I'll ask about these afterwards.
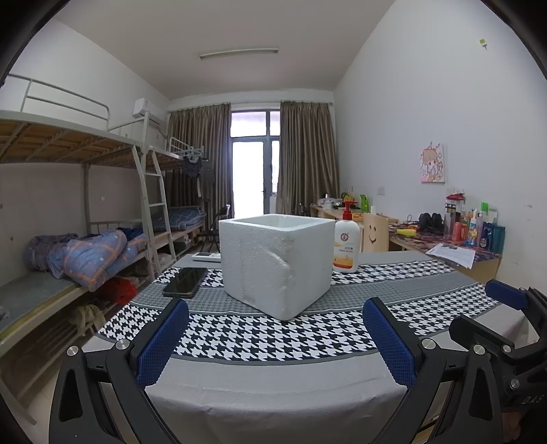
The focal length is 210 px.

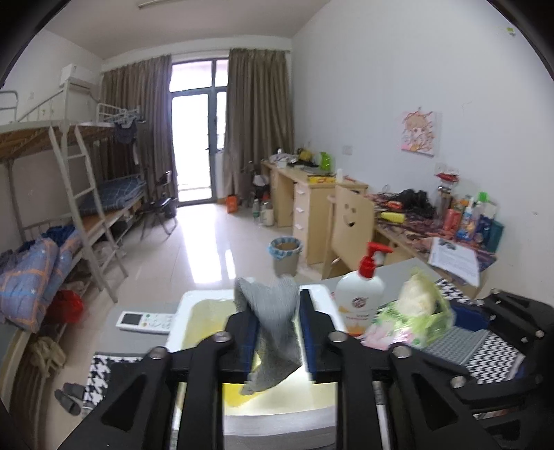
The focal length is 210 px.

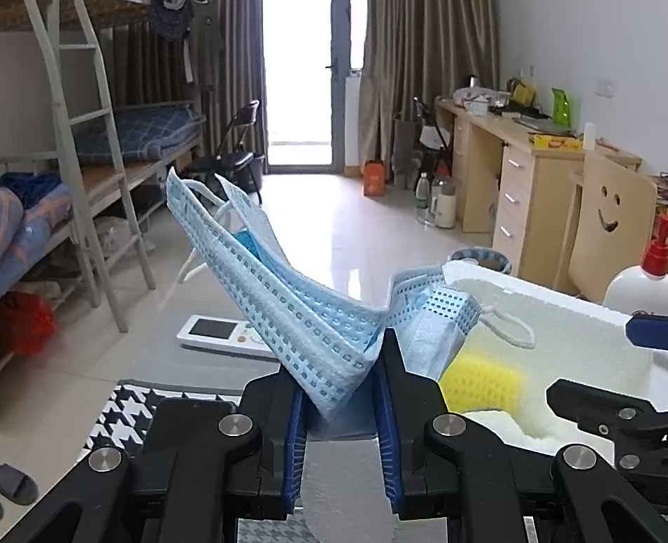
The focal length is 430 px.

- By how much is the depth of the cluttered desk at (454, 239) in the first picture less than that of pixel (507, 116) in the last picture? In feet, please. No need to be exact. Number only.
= 5
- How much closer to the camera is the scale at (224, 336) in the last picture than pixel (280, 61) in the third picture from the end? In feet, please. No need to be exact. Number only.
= 7
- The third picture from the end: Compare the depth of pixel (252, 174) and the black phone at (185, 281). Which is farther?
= pixel (252, 174)
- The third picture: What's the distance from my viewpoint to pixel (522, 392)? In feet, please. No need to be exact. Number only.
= 1
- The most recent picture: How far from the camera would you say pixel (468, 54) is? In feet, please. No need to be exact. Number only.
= 10
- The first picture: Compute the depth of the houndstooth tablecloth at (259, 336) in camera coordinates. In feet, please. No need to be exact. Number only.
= 1
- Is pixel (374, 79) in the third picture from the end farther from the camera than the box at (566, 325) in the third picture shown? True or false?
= true
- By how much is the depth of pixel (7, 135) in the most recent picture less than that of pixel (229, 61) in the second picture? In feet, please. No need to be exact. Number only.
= 1
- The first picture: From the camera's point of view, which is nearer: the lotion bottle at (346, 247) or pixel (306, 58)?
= lotion bottle at (346, 247)
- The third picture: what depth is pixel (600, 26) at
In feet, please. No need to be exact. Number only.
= 5
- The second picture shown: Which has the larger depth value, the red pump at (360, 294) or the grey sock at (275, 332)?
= red pump
